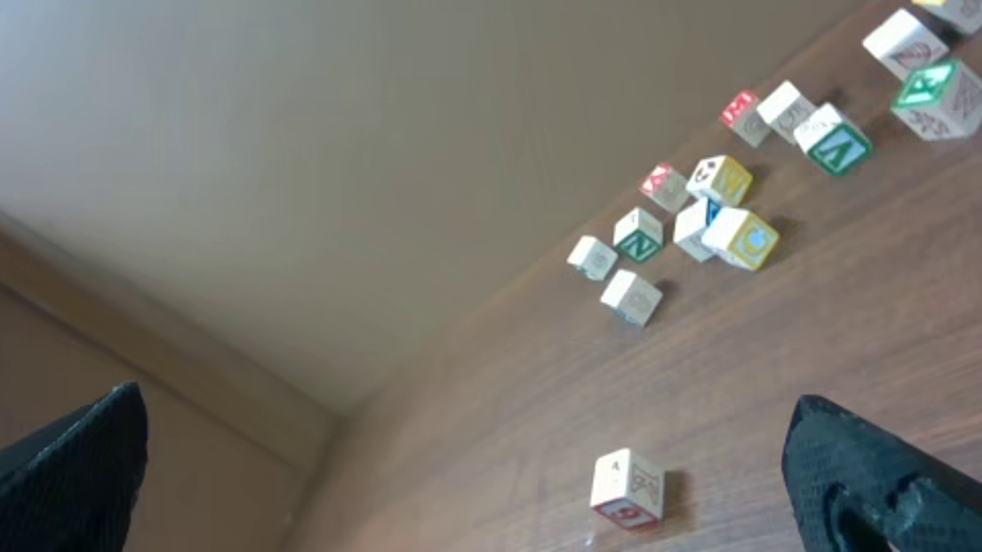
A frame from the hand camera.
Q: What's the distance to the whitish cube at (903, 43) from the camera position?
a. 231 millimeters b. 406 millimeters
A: b
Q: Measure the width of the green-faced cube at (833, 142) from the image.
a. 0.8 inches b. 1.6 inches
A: b
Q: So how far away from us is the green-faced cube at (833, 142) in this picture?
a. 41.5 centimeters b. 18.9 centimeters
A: a
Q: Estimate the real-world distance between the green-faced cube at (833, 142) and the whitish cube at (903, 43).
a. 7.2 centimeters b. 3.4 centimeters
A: a
